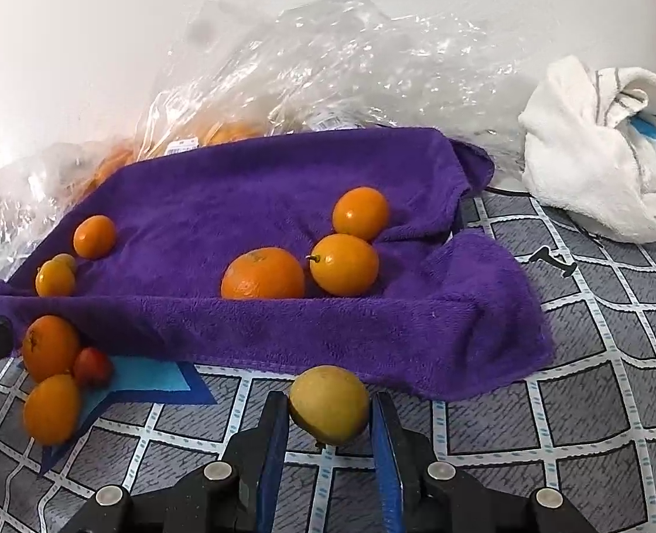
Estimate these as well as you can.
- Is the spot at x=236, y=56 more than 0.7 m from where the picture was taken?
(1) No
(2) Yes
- 1
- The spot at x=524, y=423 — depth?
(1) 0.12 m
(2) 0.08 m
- 1
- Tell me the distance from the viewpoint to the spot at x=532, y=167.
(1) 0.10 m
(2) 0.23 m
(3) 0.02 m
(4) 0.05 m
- 2
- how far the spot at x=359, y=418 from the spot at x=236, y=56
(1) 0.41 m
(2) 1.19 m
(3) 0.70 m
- 1
